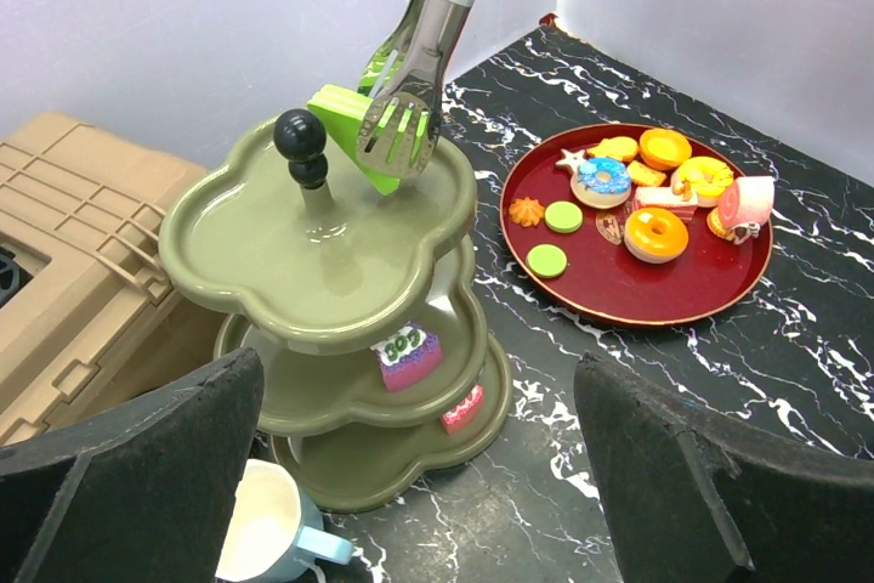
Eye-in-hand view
From the fingertips, the distance to the bright green cake at [341, 109] comes to 0.198 m.
From the fingertips, the distance to the purple cake at [409, 354] comes to 0.225 m.
From the fingertips, the distance to the light-blue mug at [265, 528] comes to 0.295 m.
